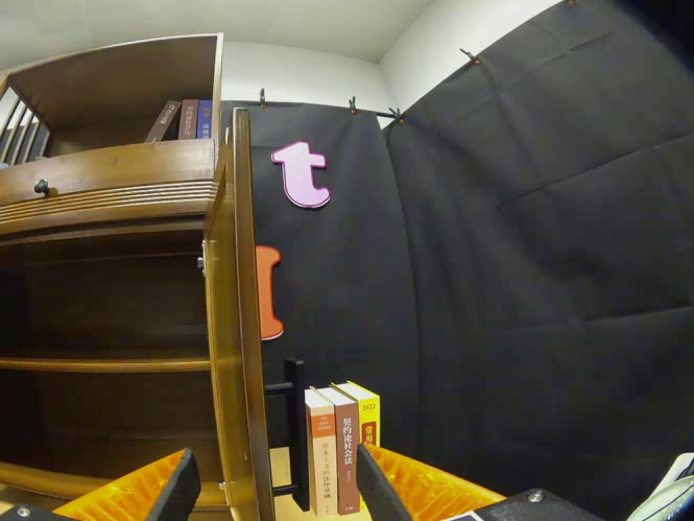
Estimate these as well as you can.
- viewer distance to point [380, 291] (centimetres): 114.4
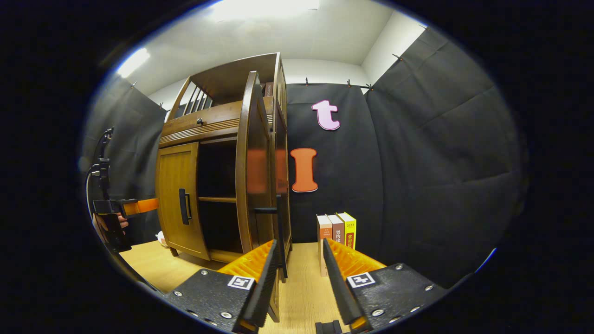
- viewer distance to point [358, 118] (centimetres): 103.4
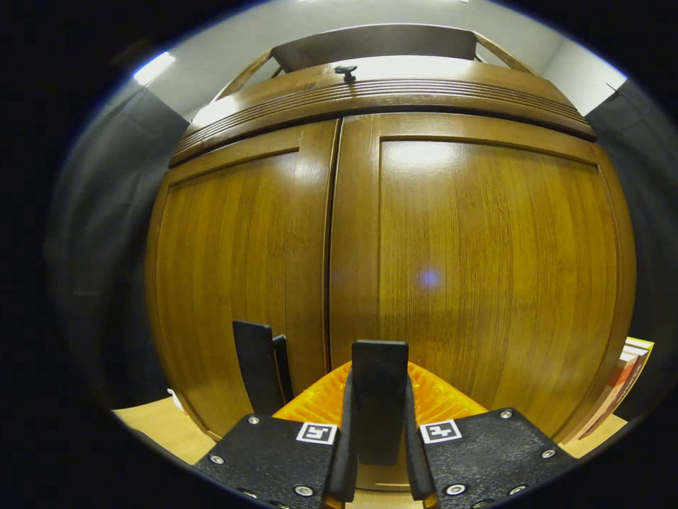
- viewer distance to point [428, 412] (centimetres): 7.0
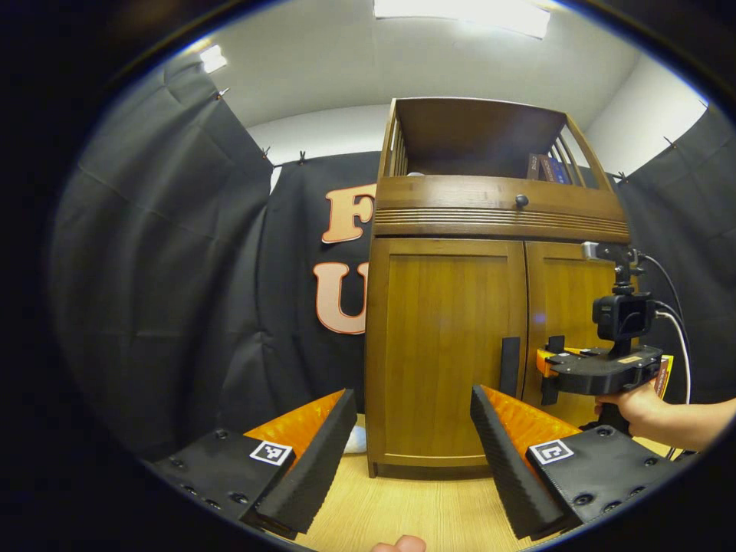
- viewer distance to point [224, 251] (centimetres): 84.8
